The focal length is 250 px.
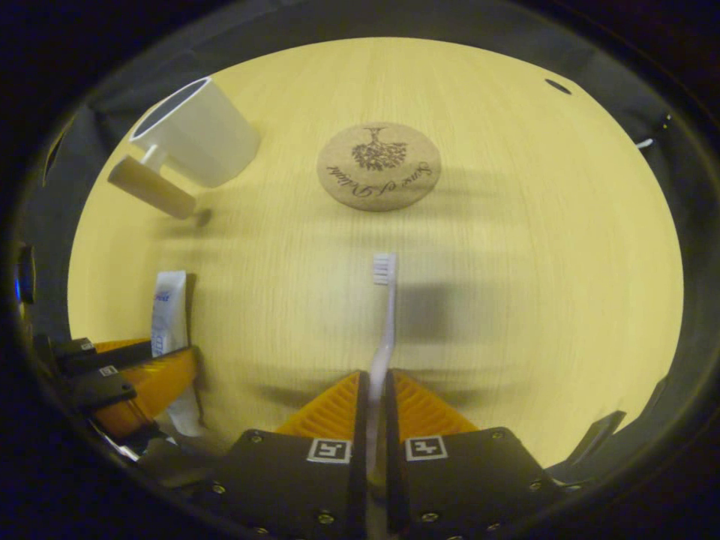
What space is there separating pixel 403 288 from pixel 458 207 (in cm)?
7.4

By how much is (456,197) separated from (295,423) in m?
0.18

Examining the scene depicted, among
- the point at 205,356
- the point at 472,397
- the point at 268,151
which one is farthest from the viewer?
the point at 268,151

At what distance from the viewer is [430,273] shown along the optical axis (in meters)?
0.15

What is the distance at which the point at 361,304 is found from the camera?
147 mm

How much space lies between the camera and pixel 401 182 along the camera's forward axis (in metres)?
0.16

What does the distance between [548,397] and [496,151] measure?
23.1 cm

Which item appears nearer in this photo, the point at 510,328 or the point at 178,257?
the point at 510,328

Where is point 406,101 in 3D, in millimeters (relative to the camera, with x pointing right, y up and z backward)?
(42, 186, -177)

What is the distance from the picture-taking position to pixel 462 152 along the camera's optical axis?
16.0cm

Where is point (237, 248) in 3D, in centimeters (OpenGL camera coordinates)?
(-9.2, 1.9, -16.4)

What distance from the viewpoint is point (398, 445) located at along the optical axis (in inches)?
2.60

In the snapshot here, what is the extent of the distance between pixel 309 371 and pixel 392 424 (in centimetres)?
7.5

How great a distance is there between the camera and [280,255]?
0.521 feet

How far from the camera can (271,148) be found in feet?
0.59

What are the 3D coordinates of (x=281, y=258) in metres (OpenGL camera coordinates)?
(-0.053, 0.009, -0.158)

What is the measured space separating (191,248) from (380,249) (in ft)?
0.52

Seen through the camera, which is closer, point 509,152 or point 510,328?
point 510,328

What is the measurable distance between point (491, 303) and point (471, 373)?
0.05 metres

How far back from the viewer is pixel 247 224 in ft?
0.55

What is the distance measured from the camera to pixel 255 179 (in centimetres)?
17.5

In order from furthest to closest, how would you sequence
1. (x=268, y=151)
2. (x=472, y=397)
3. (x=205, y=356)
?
(x=268, y=151), (x=205, y=356), (x=472, y=397)

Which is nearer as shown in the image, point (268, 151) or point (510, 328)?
point (510, 328)
